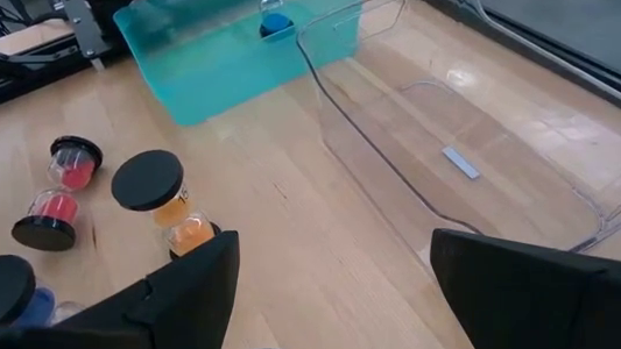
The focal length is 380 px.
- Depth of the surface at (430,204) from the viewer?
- 32.2 cm
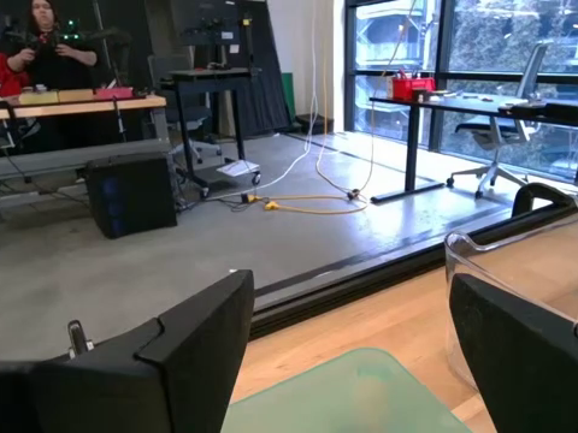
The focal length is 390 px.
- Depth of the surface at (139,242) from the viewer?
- 254.9 cm
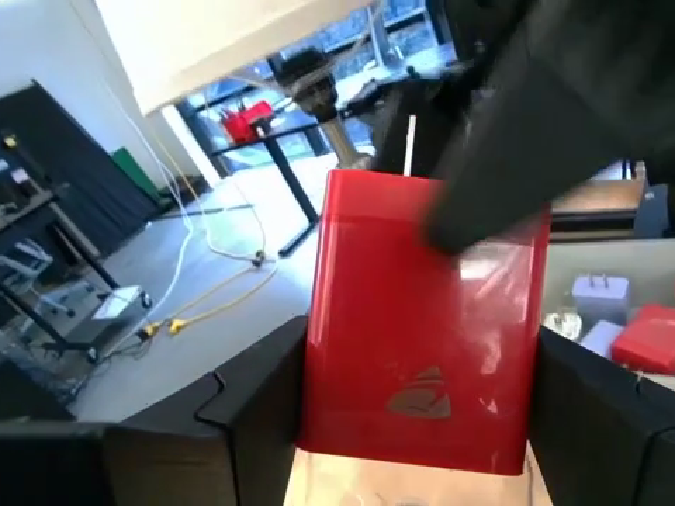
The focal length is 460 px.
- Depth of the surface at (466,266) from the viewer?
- 8.6 cm
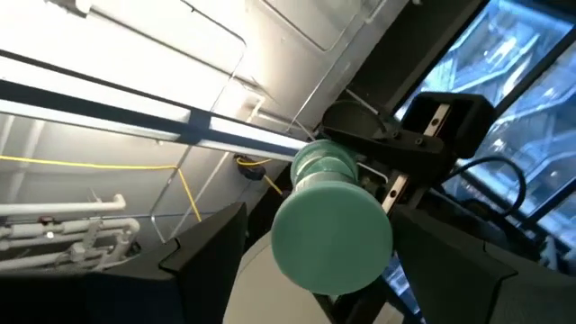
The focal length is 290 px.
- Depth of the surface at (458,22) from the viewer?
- 245.7 cm
